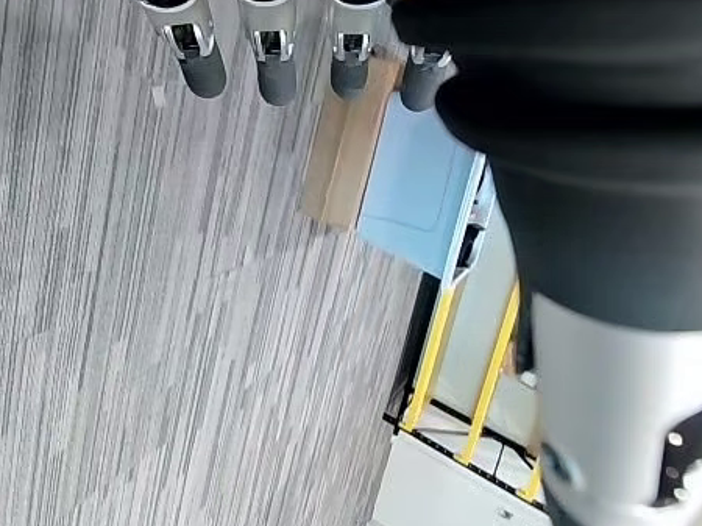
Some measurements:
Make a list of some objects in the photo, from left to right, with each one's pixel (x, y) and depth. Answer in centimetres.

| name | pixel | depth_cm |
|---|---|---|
| brown cardboard box | [347, 133] | 115.4 |
| light blue plastic bin | [423, 183] | 109.2 |

